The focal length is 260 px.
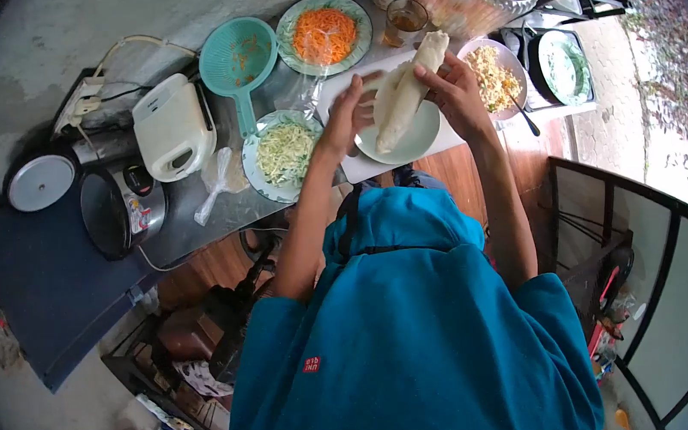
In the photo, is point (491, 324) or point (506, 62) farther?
point (506, 62)

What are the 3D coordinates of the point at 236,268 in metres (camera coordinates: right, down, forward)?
(-0.718, 0.352, 1.629)

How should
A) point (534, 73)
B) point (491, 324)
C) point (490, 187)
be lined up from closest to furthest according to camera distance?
point (491, 324) → point (490, 187) → point (534, 73)

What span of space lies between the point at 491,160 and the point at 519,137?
1325 mm

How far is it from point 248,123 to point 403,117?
341 millimetres

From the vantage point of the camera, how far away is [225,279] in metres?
1.73

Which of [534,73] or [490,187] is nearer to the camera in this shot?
[490,187]

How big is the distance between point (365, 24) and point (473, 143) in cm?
38.7

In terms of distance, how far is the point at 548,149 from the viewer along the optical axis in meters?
1.22

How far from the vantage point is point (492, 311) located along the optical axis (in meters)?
0.23

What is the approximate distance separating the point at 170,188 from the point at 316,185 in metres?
0.53

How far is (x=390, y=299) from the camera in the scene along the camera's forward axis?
0.970ft

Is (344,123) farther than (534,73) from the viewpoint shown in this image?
No

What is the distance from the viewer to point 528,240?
0.31 m

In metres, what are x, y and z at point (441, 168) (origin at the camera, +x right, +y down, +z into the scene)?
(0.537, -0.263, 1.375)

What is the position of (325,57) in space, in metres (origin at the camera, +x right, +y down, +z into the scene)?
(-0.040, -0.343, 0.498)

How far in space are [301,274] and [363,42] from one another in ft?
1.63

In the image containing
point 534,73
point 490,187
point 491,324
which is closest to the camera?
point 491,324

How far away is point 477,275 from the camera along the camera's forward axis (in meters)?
0.28

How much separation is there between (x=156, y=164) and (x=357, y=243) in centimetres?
53.2

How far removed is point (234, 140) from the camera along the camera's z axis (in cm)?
66.0

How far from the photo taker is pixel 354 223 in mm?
500

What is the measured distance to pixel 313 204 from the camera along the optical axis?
370 millimetres
